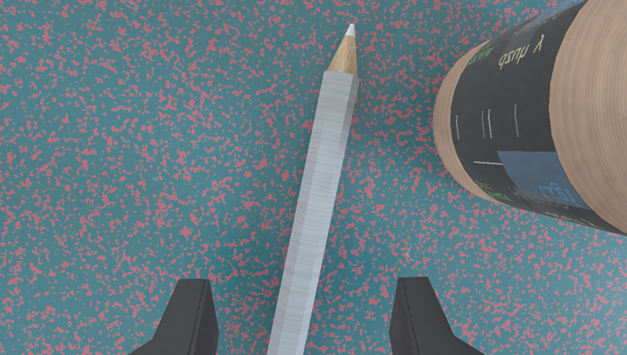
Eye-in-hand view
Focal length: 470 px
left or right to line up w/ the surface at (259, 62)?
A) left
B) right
A
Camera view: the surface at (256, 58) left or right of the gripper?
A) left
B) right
A
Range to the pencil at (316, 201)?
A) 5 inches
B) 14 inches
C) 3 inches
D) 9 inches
A
